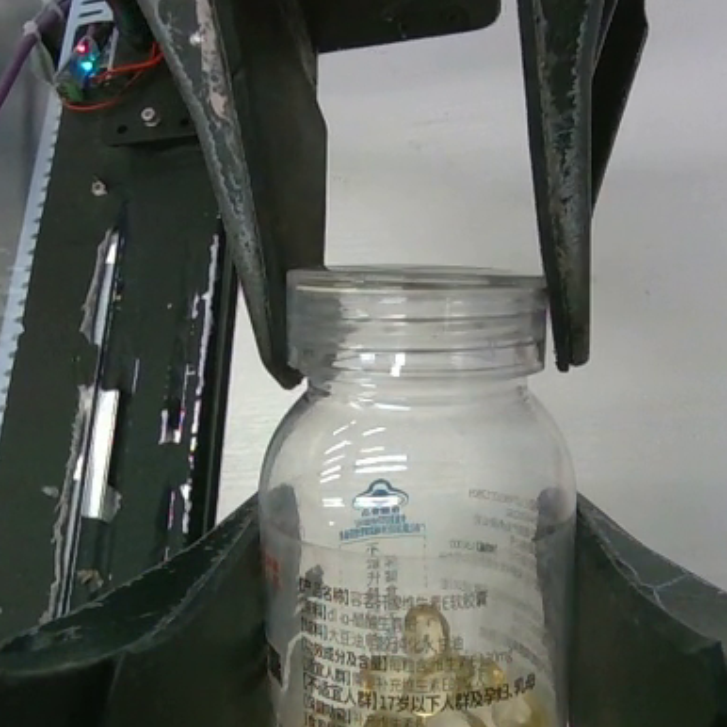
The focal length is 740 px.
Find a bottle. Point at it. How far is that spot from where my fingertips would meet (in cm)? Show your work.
Where the fingertips would meet: at (422, 500), depth ~ 14.9 cm
Bottle: at (417, 481), depth ~ 9.8 cm
Forward = object depth - fingertip depth = 9.8 - 14.9 = -5.1 cm
Right of the fingertips ~ 0.0 cm
Down from the fingertips ~ -0.8 cm
Total distance = sqrt(forward**2 + right**2 + down**2) = sqrt((-5.1)**2 + 0.0**2 + (-0.8)**2) = 5.2 cm
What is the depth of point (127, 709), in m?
0.07
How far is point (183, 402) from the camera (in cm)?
38.5
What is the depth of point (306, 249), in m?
0.13
